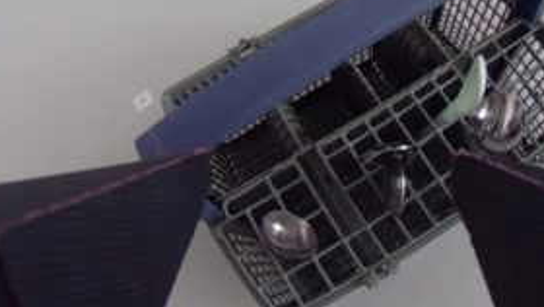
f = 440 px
<question>Of the two, point (59, 144) and the basket at (370, 2), which one is farther back?
a. point (59, 144)
b. the basket at (370, 2)</question>
<answer>a</answer>
<question>please estimate depth for point (76, 156)
a. 39.6 cm
b. 58.1 cm</question>
<answer>a</answer>
<question>Would you say point (274, 49) sits under 20 cm away from the camera?
a. Yes
b. No</question>
<answer>a</answer>
<question>In this picture, how far from the camera is point (541, 45)?
a. 97.0 cm
b. 22.4 cm
c. 46.6 cm
d. 10.8 cm</question>
<answer>b</answer>
<question>delta depth point (428, 82) vs point (177, 140)?
a. 4.1 cm
b. 7.7 cm</question>
<answer>b</answer>
<question>Say the depth of point (337, 138).
a. 22.7 cm
b. 14.9 cm
c. 34.6 cm
d. 52.7 cm</question>
<answer>a</answer>
